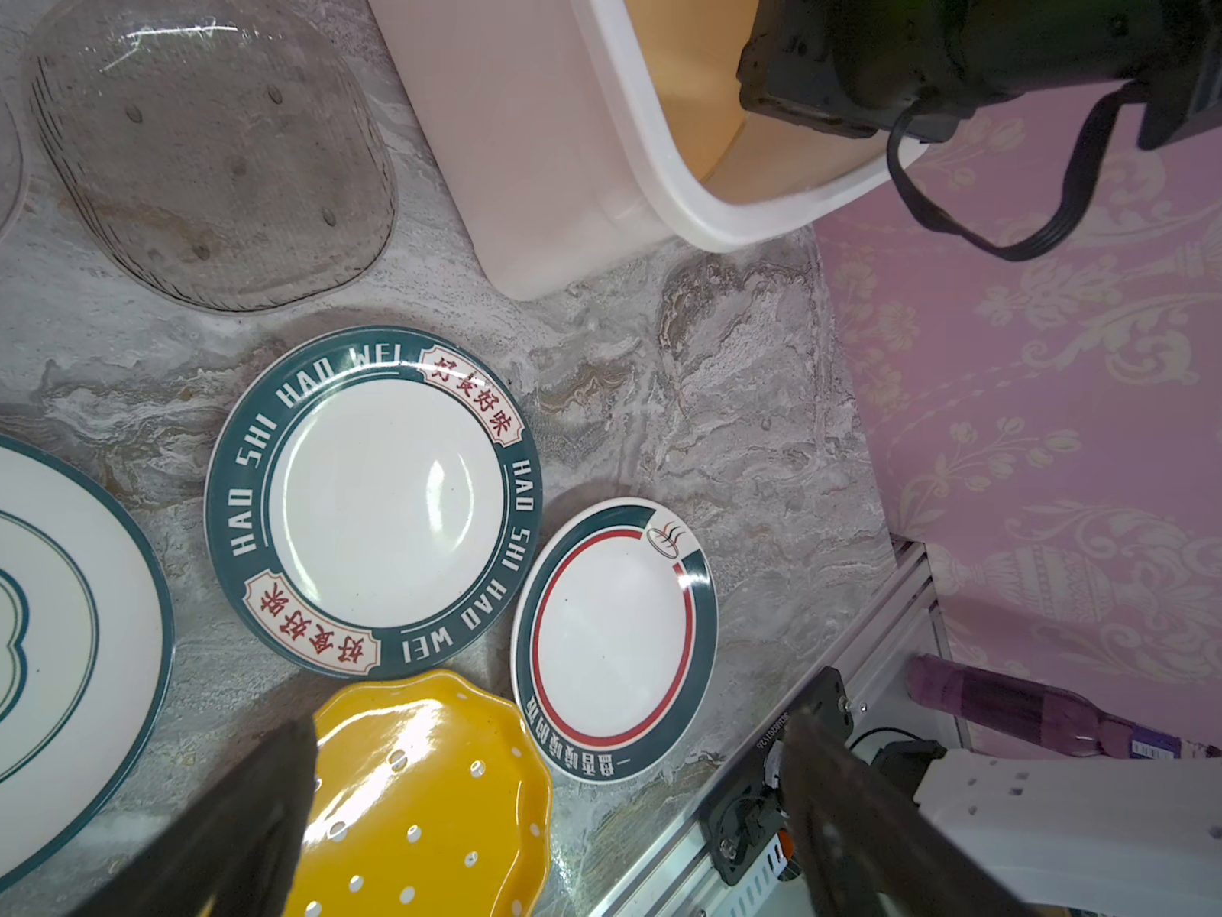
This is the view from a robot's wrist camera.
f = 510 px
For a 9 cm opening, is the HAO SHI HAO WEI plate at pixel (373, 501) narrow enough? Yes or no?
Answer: no
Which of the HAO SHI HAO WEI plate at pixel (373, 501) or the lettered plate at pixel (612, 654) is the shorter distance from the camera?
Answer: HAO SHI HAO WEI plate
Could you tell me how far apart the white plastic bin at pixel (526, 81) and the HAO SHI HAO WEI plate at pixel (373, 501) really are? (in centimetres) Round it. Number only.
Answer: 21
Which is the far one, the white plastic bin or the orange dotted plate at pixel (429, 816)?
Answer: orange dotted plate
